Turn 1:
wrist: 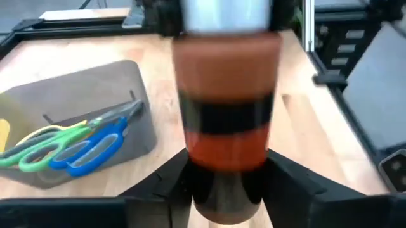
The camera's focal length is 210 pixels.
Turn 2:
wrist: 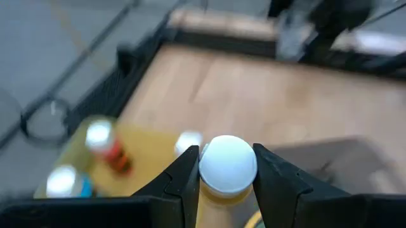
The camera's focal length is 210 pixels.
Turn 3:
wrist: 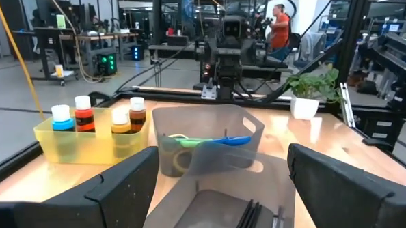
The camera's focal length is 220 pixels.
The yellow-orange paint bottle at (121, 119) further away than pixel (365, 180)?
yes
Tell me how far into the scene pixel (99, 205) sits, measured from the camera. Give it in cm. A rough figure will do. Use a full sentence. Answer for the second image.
The estimated depth of pixel (99, 205) from the camera is 3 centimetres.
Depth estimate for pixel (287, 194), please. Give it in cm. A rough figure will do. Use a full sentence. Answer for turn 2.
The depth at pixel (287, 194) is 7 centimetres.
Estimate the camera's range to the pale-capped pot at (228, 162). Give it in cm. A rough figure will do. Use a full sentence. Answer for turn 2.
Measured from the camera, the pale-capped pot at (228, 162) is 9 centimetres away.
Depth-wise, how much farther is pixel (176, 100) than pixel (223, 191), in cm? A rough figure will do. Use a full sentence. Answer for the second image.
Pixel (176, 100) is more remote from the camera than pixel (223, 191) by 33 centimetres.
